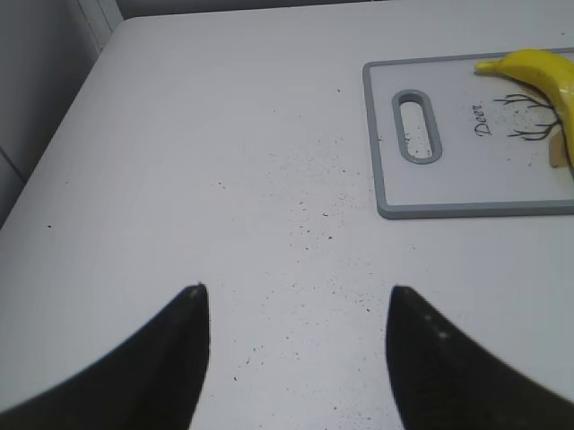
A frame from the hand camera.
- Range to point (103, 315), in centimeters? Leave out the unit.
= 37.0
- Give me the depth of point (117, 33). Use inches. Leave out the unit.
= 25.5
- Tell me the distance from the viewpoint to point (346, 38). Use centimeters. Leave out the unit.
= 57.9
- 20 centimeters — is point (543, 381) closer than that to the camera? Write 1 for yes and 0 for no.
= 0
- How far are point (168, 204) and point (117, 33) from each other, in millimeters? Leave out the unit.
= 351
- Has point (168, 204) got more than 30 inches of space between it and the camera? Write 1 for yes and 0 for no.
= 0
